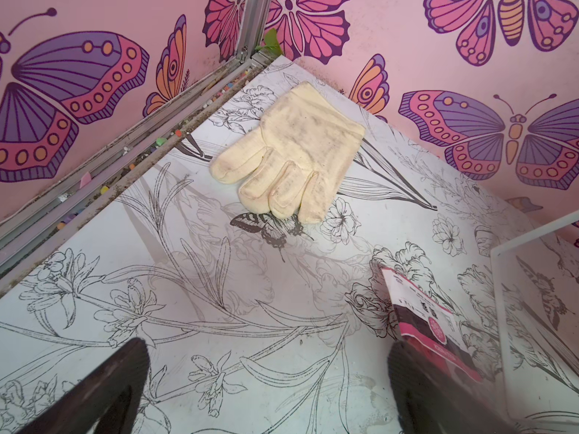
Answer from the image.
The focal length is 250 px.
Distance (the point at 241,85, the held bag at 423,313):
14.4 inches
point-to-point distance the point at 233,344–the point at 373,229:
8.3 inches
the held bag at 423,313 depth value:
10.3 inches
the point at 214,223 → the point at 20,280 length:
5.9 inches
